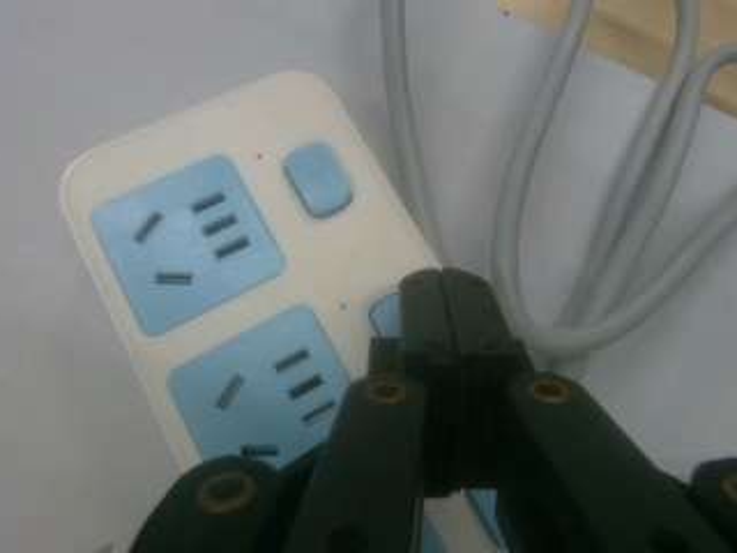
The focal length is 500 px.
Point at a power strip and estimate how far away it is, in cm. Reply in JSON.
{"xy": [252, 245], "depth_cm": 11.5}
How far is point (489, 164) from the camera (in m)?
0.165
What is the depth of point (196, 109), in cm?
12.3
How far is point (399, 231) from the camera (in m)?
0.116
